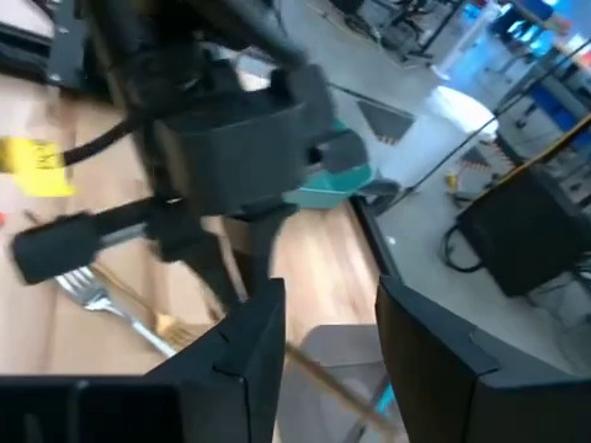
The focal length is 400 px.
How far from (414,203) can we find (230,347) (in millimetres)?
2497

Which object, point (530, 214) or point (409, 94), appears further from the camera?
point (409, 94)

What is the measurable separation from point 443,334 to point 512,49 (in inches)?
205.84

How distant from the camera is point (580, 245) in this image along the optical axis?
193.1 cm

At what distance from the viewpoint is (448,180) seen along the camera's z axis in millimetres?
2907

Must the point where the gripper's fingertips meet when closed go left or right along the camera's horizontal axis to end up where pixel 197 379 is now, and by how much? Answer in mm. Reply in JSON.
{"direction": "left", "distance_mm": 25}

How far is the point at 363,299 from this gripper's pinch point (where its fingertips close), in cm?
41.4

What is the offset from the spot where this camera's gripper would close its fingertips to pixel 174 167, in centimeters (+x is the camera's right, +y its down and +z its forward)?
(-5.6, -3.9, 4.0)

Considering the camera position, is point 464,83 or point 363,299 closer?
point 363,299

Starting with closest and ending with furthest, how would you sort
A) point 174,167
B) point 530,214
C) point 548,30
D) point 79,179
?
point 174,167
point 79,179
point 530,214
point 548,30

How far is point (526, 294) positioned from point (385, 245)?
1.99 m

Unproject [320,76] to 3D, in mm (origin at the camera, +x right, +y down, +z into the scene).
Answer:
(10, -56, 155)

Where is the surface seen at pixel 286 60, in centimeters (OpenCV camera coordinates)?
(-0.3, -5.9, 14.8)

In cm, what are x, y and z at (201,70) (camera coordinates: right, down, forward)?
(-4.3, -6.9, 18.3)

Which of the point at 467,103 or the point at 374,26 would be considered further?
the point at 374,26

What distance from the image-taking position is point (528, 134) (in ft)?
14.00

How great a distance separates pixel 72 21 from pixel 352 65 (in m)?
3.18

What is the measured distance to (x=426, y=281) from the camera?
200.6 cm

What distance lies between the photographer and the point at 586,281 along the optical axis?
91.15 inches

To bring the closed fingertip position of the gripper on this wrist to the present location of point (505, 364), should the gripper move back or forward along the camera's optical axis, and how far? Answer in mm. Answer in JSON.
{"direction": "back", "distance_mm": 48}

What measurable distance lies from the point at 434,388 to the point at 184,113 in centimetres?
12.6

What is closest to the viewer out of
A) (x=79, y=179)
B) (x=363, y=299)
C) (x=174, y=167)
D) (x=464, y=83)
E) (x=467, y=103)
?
(x=174, y=167)

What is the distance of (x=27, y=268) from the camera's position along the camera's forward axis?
15.7 centimetres

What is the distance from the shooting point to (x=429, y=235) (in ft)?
7.53

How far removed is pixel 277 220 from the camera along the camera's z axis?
0.683ft

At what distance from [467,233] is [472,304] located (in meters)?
0.47

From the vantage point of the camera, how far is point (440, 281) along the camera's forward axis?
6.770ft
